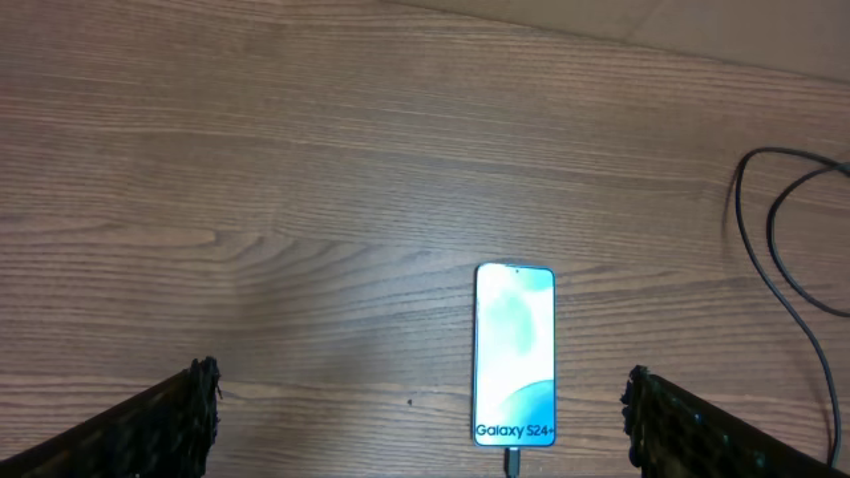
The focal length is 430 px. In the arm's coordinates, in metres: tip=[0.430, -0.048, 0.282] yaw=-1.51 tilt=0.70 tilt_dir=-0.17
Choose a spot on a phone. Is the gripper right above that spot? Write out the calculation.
Phone: at (514, 287)
Spot straight below the gripper: (360, 349)
Error right in the image ≈ 0.137 m
Error up in the image ≈ 0.056 m
Image right, in the arm's axes = (cos(yaw), sin(yaw)) = (cos(-1.51), sin(-1.51)) = (0.061, -0.998)
Image up, in the arm's axes = (-sin(yaw), cos(yaw)) = (0.998, 0.061)
Move = error right × image right + error up × image up = 0.137 × (0.061, -0.998) + 0.056 × (0.998, 0.061) = (0.064, -0.133) m
New position = tip + move = (0.430, -0.048) + (0.064, -0.133) = (0.494, -0.181) m
Distance to move = √(0.064² + (-0.133)²) = 0.148 m
Lined up (within 0.02 m)? 0.148 ≥ 0.02, so no
